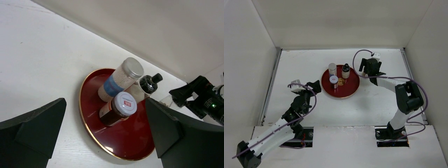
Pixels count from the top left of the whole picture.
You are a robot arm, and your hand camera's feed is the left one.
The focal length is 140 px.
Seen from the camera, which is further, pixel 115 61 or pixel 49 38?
pixel 115 61

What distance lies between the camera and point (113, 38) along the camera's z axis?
0.671m

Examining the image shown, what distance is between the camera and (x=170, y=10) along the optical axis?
55.4 centimetres

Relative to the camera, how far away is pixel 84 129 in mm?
343

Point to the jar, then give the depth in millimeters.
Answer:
(119,108), 317 millimeters

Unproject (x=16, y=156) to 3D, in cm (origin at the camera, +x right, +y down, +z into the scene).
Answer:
(-5.0, 3.8, 7.3)

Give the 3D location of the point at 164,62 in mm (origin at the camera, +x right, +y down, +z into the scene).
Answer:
(321, -137, 794)

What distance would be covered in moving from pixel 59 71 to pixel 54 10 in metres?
0.327

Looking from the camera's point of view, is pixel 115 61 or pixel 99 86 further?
pixel 115 61

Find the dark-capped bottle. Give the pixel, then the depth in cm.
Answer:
(149, 84), 40.4 cm

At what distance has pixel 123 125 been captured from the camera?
415mm

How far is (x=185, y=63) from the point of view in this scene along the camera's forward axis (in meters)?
0.798

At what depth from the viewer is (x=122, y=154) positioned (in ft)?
1.165

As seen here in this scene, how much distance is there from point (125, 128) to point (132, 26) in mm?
450

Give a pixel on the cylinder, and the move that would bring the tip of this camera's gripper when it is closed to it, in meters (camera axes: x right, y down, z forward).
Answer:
[121, 78], offset (0.034, -0.034, 0.198)

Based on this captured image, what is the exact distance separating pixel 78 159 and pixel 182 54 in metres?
0.729

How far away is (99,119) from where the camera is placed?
1.248 feet

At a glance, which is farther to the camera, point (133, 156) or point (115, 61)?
point (115, 61)

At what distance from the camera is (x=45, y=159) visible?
4.12 inches

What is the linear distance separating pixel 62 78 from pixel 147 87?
0.248m
